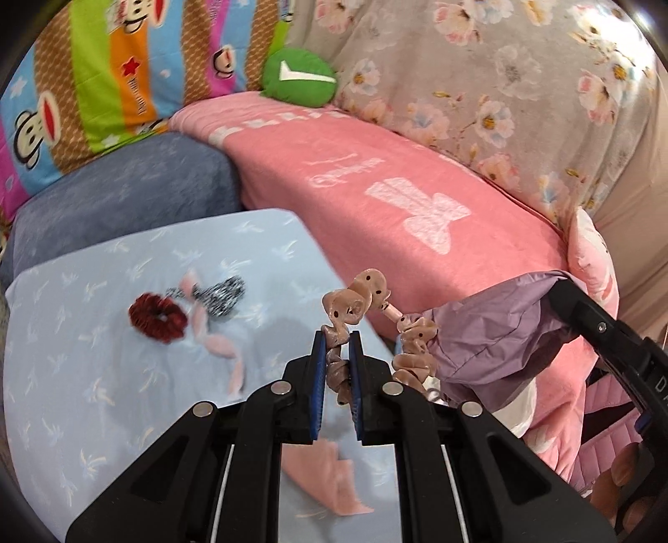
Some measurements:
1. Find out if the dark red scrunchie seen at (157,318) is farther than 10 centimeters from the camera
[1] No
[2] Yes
[2]
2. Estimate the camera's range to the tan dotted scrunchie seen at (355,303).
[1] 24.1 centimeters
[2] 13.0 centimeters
[2]
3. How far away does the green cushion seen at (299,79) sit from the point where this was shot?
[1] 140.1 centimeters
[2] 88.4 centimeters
[2]
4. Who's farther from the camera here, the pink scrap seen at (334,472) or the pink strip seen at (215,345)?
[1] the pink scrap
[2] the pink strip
[2]
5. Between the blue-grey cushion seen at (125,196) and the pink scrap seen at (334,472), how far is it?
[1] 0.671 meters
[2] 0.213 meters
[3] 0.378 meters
[1]
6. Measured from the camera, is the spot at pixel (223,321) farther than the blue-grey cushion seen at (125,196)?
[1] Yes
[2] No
[2]
